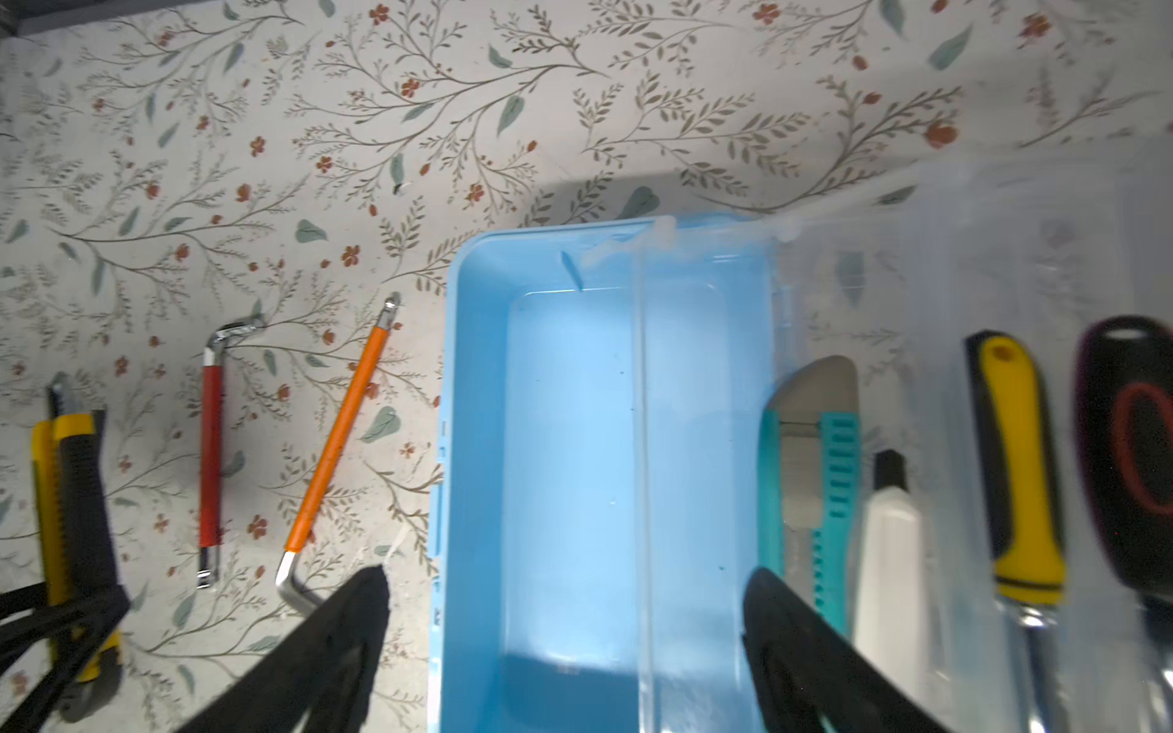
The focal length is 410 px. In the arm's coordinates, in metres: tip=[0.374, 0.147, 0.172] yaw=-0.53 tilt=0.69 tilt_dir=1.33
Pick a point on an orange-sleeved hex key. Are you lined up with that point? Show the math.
Orange-sleeved hex key: at (295, 594)
Spot straight below the gripper: (621, 499)
Error right in the image: about -0.229 m
Error up in the image: about -0.066 m
Image right, in the arm's axes = (cos(yaw), sin(yaw)) = (cos(-0.53), sin(-0.53)) = (0.863, -0.506)
Image up, in the arm's axes = (-sin(yaw), cos(yaw)) = (0.506, 0.863)
Move = error right * image right + error up * image up = -0.229 * (0.863, -0.506) + (-0.066) * (0.506, 0.863) = (-0.231, 0.059) m
Goal = tip + move = (0.374, 0.147) + (-0.231, 0.059) = (0.143, 0.206) m
Distance to move = sqrt((-0.231)^2 + 0.059^2) = 0.238 m
Lined up (within 0.02 m)? 0.238 >= 0.02, so no
